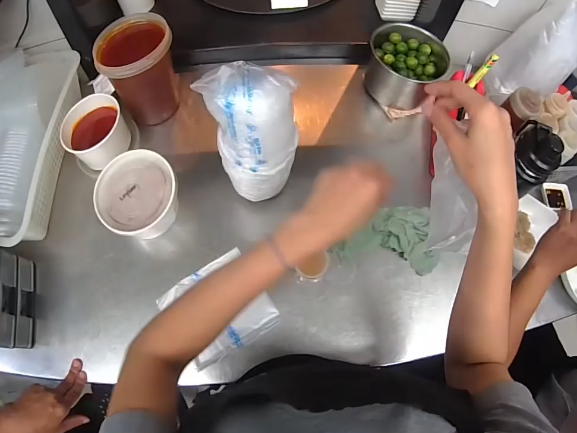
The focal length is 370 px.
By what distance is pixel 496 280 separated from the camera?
301 millimetres

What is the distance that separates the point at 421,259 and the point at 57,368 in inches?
25.65

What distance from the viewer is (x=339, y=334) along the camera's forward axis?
1.821 feet

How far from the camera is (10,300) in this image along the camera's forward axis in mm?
476

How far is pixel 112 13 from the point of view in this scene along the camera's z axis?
2.197 feet

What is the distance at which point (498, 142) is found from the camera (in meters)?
0.26

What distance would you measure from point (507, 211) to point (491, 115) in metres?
0.08

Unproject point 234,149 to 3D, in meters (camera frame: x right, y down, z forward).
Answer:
(-0.067, -0.081, 0.438)

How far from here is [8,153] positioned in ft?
1.66

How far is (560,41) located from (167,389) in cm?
80.7

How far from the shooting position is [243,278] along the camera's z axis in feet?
1.16

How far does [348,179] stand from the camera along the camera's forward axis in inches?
15.28

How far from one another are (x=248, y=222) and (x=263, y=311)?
0.518 feet

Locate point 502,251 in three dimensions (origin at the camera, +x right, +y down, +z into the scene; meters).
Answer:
(0.190, 0.032, 0.284)

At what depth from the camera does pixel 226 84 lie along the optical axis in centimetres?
37.2

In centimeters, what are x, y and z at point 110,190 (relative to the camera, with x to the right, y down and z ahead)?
(-28.1, -4.0, 52.5)
